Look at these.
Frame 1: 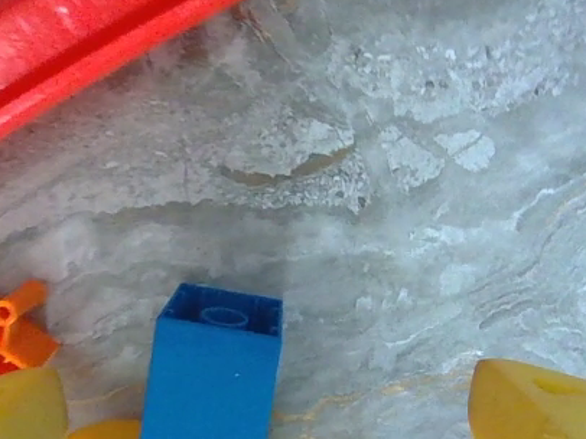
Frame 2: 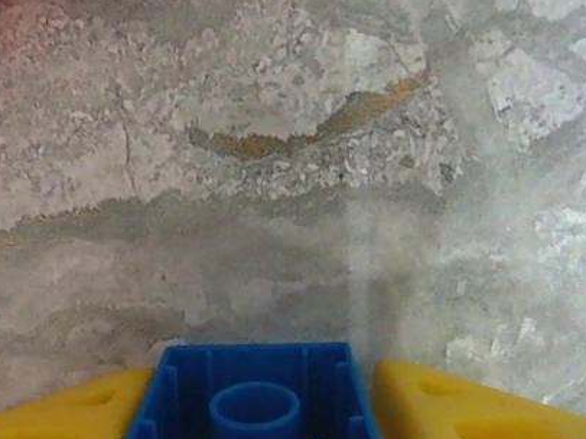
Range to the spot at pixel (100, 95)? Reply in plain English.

Somewhere near 0.09 m.

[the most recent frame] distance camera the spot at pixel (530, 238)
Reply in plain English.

Roughly 0.10 m.

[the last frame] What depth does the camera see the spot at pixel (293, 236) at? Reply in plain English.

0.09 m from the camera.

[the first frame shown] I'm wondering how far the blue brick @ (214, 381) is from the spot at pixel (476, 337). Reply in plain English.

~0.08 m

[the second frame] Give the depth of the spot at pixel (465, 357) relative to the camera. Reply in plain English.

0.10 m, roughly.

